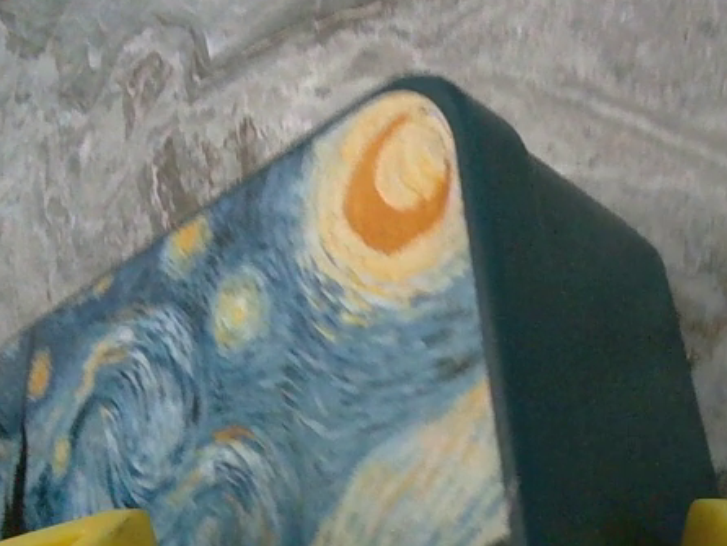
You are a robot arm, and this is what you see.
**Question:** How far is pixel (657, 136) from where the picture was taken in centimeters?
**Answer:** About 14.0 cm

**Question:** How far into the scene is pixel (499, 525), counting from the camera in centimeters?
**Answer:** About 6.5 cm

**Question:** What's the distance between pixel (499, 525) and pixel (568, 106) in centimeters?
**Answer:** About 12.3 cm

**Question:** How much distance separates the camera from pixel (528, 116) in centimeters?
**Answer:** About 16.7 cm

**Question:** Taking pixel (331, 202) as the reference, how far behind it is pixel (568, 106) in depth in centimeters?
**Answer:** About 6.4 cm

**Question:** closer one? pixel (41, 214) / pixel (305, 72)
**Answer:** Pixel (305, 72)

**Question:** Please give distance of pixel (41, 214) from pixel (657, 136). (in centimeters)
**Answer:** About 40.1 cm

